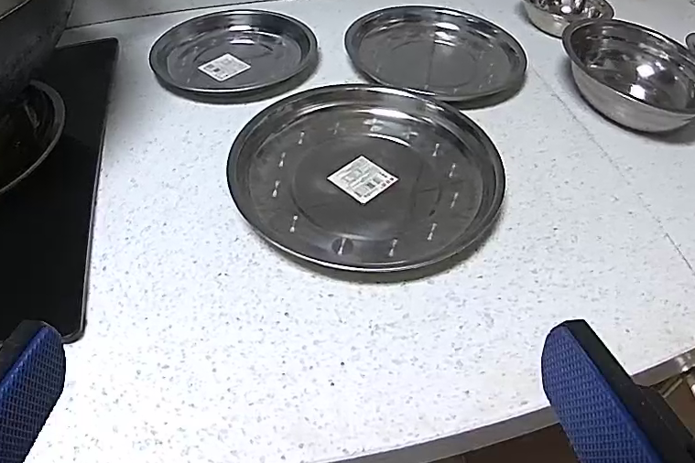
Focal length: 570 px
[request] In which direction, right or left, would the small plate located at (227, 53) travel across the frame if it were taken away from the middle?
1. right
2. left
[reply] 2
[request] Is it true that the part of the small plate located at (227, 53) is anywhere but the right half of the image?
1. no
2. yes
[reply] 2
